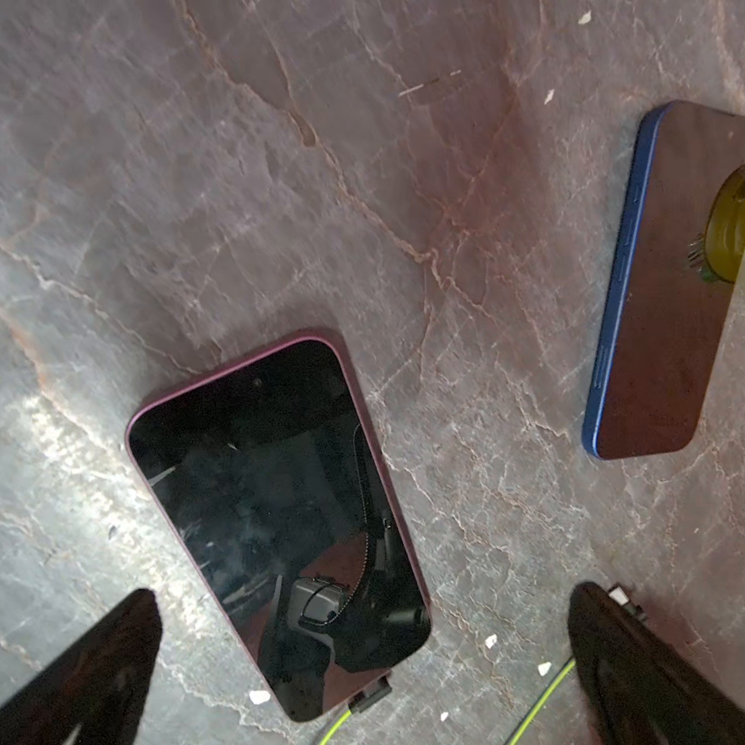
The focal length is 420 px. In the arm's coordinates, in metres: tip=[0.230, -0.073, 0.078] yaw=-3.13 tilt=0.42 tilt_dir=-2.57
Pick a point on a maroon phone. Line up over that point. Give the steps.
Maroon phone: at (277, 516)
Going straight down, the gripper lands at: (306, 477)
Error right in the picture ≈ -0.011 m
Error up in the picture ≈ -0.013 m
Picture right, in the arm's axes = (cos(yaw), sin(yaw)) = (cos(-3.13), sin(-3.13)) = (-1.000, -0.012)
Picture up, in the arm's axes = (-sin(yaw), cos(yaw)) = (0.012, -1.000)
Move = error right × picture right + error up × picture up = -0.011 × (-1.000, -0.012) + (-0.013) × (0.012, -1.000) = (0.011, 0.013) m
Target = tip + move = (0.230, -0.073) + (0.011, 0.013) = (0.241, -0.060) m
Distance to move = √(0.011² + 0.013²) = 0.017 m
Already lined up (within 0.02 m)? 0.017 < 0.02, so yes
